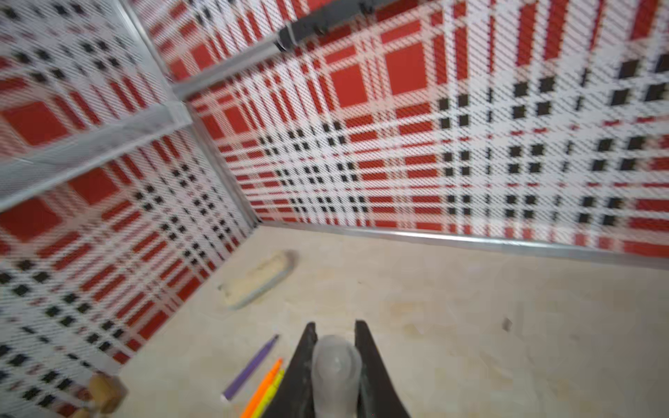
> what is distance between pixel 556,403 and pixel 419,268
Options: 0.251 meters | 0.542 meters
0.251 meters
> what is distance between pixel 165,336 and pixel 321,186
Options: 1.016 meters | 0.525 meters | 1.965 meters
0.525 meters
> what is distance between pixel 319,31 and pixel 501,222
Options: 0.508 meters | 0.243 meters
0.508 meters
